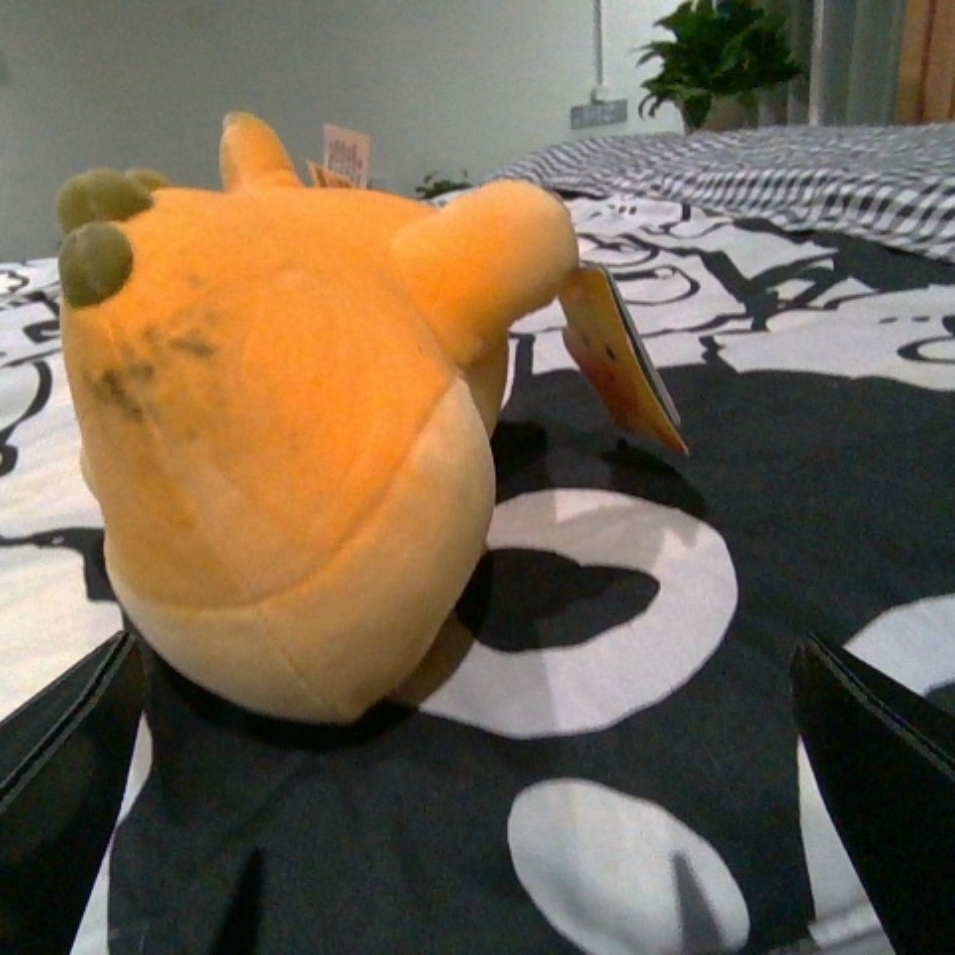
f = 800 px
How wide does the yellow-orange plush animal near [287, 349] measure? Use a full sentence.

Side to side, the width of the yellow-orange plush animal near [287, 349] is about 3.7 inches.

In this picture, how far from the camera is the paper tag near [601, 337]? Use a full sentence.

The photo places the paper tag near [601, 337] at a depth of 10.6 inches.

